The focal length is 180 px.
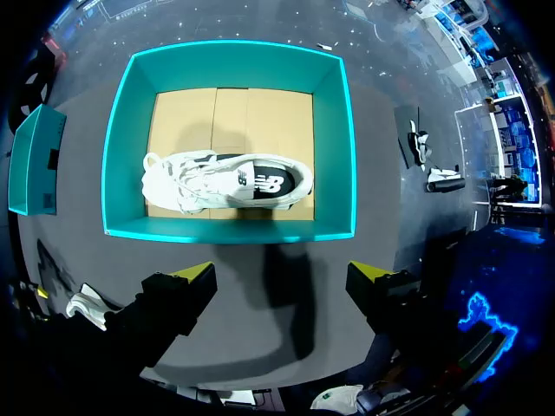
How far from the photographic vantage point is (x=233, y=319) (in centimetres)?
35.2

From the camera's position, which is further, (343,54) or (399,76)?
(399,76)

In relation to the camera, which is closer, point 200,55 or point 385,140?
point 200,55

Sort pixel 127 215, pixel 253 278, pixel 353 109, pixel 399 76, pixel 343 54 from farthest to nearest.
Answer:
1. pixel 399 76
2. pixel 343 54
3. pixel 353 109
4. pixel 253 278
5. pixel 127 215

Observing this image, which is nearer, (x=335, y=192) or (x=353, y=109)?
(x=335, y=192)

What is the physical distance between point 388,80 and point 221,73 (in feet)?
6.508

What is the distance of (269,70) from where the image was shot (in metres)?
0.279

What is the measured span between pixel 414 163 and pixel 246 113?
1.774 m

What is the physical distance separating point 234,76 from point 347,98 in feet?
0.701

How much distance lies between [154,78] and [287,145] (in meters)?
0.315

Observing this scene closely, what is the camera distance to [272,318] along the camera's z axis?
37.3 centimetres

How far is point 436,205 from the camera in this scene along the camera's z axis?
1.534 meters

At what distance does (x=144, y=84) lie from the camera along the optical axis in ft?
0.745

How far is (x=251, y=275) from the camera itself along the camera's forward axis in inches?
14.13

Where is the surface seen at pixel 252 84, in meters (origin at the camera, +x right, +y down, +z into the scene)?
(-0.054, -0.239, 0.322)

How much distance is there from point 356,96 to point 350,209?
344 mm

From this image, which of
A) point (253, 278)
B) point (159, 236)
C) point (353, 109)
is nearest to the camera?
point (159, 236)

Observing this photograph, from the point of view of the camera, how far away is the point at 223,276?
34.6 centimetres

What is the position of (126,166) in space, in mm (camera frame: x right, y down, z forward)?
(-258, -57, 227)

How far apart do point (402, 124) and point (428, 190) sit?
742 mm

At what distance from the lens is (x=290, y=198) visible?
0.823ft

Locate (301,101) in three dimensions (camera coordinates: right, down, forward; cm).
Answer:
(4.9, -21.7, 36.2)

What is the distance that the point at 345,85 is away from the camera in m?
0.239
